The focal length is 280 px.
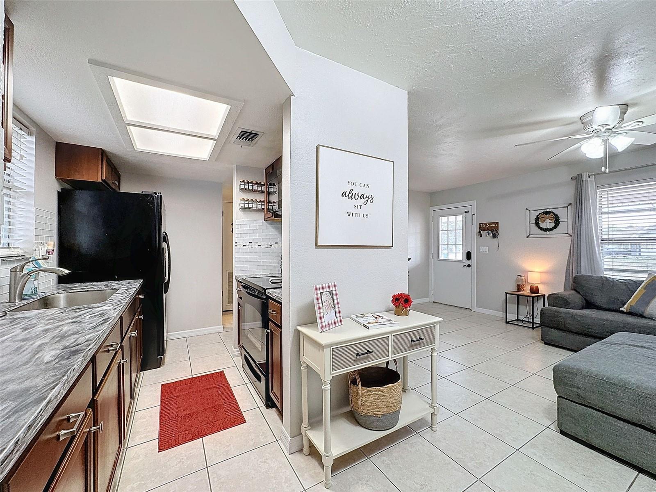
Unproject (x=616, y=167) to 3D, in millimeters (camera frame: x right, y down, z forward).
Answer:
(3820, -1041, 3729)

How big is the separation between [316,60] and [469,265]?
16.4 feet

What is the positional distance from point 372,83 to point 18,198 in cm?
274

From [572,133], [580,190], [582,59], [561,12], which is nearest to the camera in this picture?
[561,12]

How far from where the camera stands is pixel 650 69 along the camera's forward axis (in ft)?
6.38

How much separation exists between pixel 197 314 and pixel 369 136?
3.47 metres

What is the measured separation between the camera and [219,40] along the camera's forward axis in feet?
4.28

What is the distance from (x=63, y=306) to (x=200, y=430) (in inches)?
53.0

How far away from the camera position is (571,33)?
161cm

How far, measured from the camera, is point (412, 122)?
9.06 feet

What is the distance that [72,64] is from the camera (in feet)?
4.81

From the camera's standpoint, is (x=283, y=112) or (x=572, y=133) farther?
(x=572, y=133)

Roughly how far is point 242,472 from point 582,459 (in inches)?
78.9

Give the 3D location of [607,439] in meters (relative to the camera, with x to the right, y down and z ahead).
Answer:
(1.69, 1.17, 1.70)

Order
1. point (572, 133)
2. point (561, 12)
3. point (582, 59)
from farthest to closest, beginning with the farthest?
point (572, 133) → point (582, 59) → point (561, 12)

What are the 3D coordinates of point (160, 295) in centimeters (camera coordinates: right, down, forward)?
(-176, 52, 295)

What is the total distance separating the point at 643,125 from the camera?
7.53 ft

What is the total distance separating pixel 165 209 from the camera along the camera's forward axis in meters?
3.78

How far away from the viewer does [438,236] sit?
6.23 m

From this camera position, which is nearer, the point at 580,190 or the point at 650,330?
the point at 650,330

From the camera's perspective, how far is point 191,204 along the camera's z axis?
13.3 ft

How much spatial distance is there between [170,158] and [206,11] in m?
2.24

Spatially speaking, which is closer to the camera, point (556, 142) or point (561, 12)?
point (561, 12)
